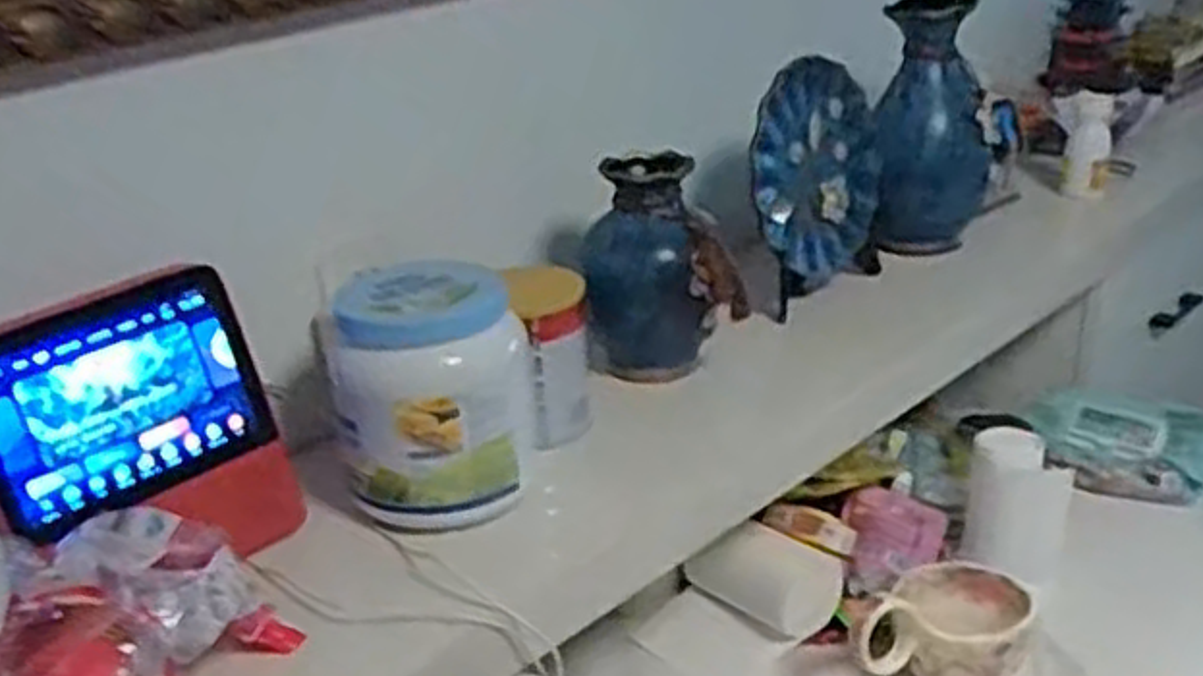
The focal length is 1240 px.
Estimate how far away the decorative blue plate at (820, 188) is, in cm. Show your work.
Endpoints: (787, 63), (785, 321)
Real size ≈ 24.6 cm
Apparent size = √((787 − 785)² + (321 − 63)²) = 258 px
Depth = focal length × real size / apparent size = 1240 × 24.6 / 258 = 118.2 cm
